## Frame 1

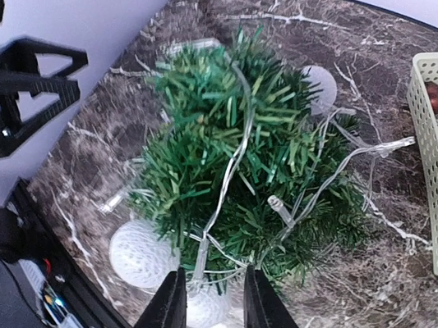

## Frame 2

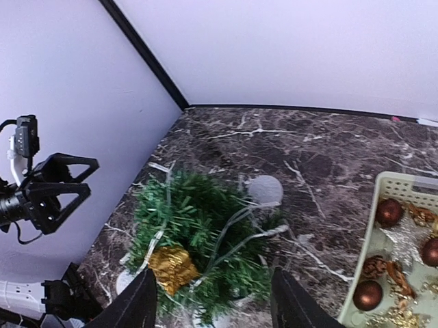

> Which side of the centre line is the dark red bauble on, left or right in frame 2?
Right
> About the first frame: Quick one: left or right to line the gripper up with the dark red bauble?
Right
